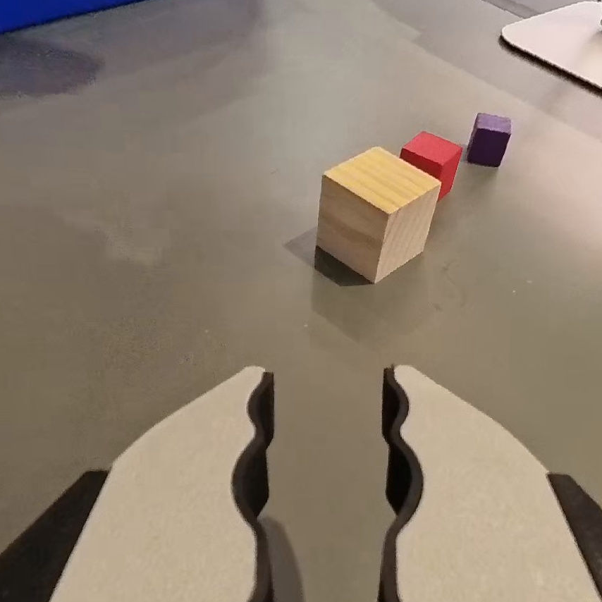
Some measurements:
Input: what is distance of the point at x=463, y=446 to the camera
Answer in metres.
Output: Looks like 0.095 m.
Input: Do you think the point at x=414, y=584 or the point at x=107, y=220 is closer to the camera?
Output: the point at x=414, y=584
Input: Which is at a greater distance from the camera, the point at x=266, y=426 or the point at x=29, y=550?
Output: I think the point at x=266, y=426.
Input: Who's farther from the camera here, the point at x=493, y=538 or the point at x=127, y=421?
Output: The point at x=127, y=421, it's more distant.
